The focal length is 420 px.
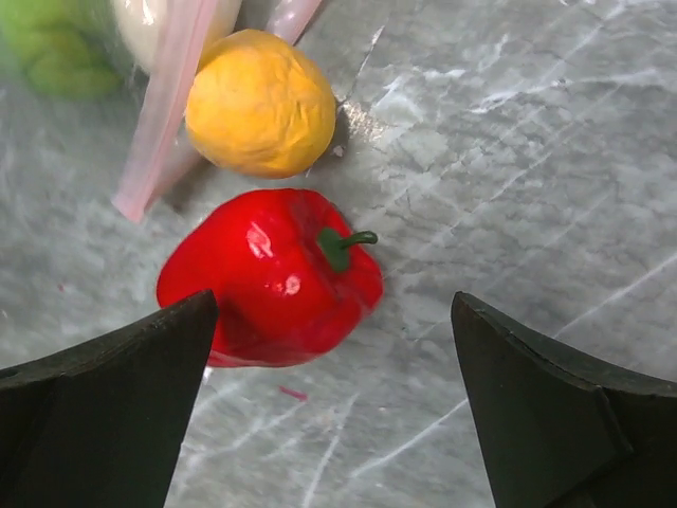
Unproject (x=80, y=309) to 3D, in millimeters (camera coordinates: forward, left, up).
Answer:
(235, 152, -33)

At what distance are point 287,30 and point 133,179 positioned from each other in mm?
103

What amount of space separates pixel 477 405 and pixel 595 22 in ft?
0.578

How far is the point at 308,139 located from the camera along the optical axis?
0.164m

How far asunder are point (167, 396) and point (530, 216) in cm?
17.1

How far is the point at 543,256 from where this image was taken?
0.199 m

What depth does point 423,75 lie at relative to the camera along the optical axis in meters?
0.196

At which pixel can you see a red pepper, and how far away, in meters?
(270, 277), 0.145 meters

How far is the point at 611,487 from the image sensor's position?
64 mm

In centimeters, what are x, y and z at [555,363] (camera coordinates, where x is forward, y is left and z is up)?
(8.4, -4.3, -2.3)

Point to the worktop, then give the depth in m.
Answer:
(508, 159), 0.196 m

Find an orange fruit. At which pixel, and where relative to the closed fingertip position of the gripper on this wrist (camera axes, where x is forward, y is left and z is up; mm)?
(261, 103), offset (3, 26, 73)

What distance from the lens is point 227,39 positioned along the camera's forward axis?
0.157 metres

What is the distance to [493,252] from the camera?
20.2 centimetres

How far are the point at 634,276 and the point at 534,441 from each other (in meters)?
0.150

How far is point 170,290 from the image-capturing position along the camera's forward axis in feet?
0.534

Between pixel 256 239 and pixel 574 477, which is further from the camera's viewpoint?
pixel 256 239

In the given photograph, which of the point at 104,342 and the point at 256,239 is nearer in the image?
the point at 104,342

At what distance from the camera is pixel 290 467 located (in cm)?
23.1
